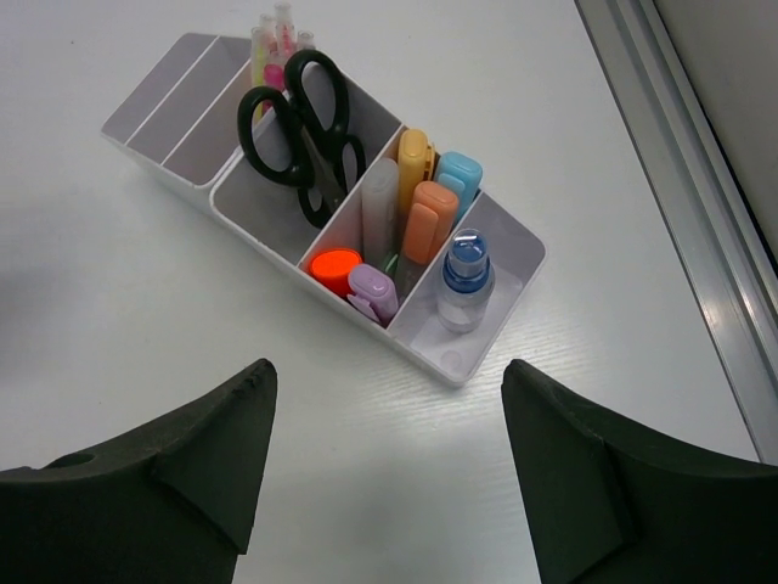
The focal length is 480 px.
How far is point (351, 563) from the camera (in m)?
0.296
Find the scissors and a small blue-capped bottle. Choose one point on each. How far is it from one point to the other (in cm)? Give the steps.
Scissors: at (317, 146), depth ≈ 24.8 cm
Small blue-capped bottle: at (466, 286), depth ≈ 22.7 cm
Offset in the image plane ≈ 10.4 cm
Depth offset = 24.8 - 22.7 = 2.1 cm
Total distance = √(offset in the image plane² + depth offset²) = √(10.4² + 2.1²) = 10.6 cm
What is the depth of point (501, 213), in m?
0.261
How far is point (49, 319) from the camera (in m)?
0.358
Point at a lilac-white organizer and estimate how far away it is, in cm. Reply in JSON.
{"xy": [174, 127], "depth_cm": 29.4}
